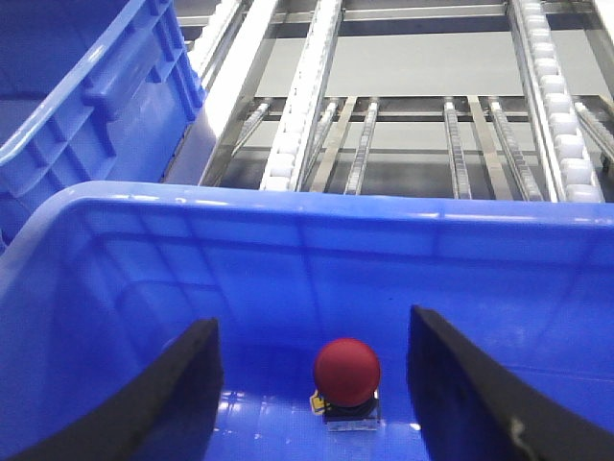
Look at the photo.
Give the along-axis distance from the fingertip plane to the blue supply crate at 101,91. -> about 28.6 centimeters
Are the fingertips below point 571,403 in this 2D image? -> no
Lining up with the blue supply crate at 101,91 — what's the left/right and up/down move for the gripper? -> left: 16.4 centimeters, then up: 3.4 centimeters
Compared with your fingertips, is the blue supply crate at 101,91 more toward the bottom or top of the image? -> top
